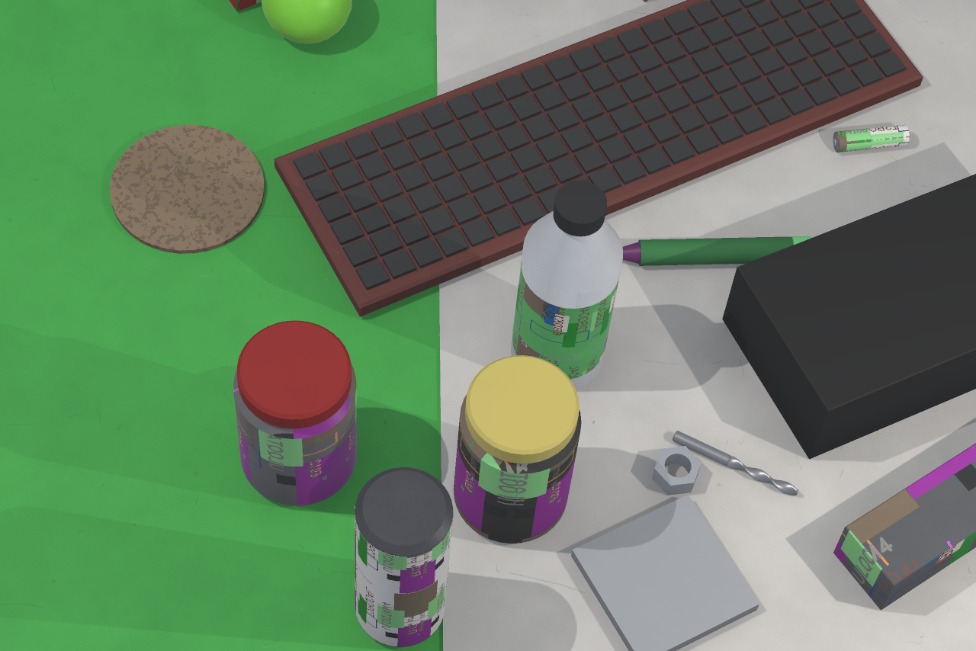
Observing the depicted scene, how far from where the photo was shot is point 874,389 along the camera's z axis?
1.26 metres

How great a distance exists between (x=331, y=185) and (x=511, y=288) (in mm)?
137

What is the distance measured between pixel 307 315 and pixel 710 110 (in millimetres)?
311

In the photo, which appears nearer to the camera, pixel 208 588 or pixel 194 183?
pixel 208 588

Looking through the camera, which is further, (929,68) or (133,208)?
(929,68)

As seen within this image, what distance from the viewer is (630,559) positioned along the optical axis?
1.26m

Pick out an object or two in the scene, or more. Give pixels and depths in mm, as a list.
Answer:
- jar [296, 412]: 1182 mm
- battery [871, 138]: 1425 mm

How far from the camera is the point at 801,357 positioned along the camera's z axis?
1272 mm

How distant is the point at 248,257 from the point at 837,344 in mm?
384

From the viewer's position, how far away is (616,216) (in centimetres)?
139.6

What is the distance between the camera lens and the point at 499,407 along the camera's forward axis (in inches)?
46.51

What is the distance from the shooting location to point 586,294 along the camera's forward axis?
4.027 feet

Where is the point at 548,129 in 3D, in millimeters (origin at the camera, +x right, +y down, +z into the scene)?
(41, -131, 1409)

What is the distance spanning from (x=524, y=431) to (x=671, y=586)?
0.494ft

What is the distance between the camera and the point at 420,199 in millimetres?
1374

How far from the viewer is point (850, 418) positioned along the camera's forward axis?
4.207 ft

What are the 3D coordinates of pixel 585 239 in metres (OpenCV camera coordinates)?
(0.056, -0.049, 1.206)
